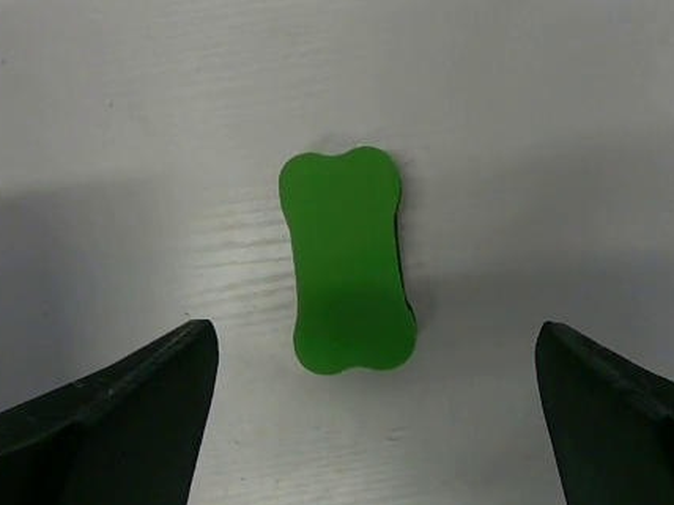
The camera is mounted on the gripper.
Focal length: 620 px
Query: So how far away from us is the spot at pixel x=481, y=44 in this picture in metres? Roughly is fine.
Result: approximately 0.21 m
Query: Nearer to camera: the green eraser near x=344, y=261, or the spot at pixel x=79, y=455?
Result: the spot at pixel x=79, y=455
Query: Is the spot at pixel x=344, y=164 more remote from the camera than the spot at pixel x=65, y=173? Reply YES or NO.
Result: NO
Query: Work out how far the spot at pixel x=65, y=173 is from the green eraser near x=344, y=261. Use metres. Roughly is fine.
Result: approximately 0.11 m
Query: I need the actual distance from the spot at pixel x=652, y=216 to the spot at pixel x=666, y=269, not the on-screen one. Use metres. Roughly is fine.
Result: approximately 0.02 m
Query: Looking at this photo, what's the depth of the spot at pixel x=652, y=216 in metres? Roughly is fine.
Result: approximately 0.20 m
